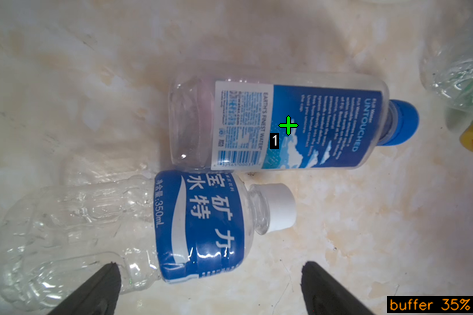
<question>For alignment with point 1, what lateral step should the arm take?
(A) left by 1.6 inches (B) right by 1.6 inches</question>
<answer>B</answer>
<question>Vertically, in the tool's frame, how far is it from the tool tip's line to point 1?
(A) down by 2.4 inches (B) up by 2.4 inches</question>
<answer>B</answer>
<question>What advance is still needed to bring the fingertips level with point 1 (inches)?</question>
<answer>1.2 inches</answer>
